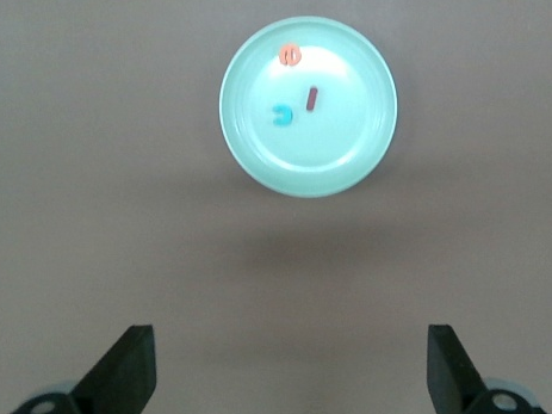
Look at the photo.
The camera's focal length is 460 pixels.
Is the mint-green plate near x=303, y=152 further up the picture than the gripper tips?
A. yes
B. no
A
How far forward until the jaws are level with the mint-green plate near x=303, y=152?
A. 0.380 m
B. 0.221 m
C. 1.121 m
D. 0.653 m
A
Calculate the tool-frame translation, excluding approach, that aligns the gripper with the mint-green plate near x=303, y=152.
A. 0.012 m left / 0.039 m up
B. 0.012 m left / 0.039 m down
A
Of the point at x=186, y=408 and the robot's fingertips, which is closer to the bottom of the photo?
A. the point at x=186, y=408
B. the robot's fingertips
A
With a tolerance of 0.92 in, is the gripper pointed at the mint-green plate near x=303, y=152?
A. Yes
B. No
B
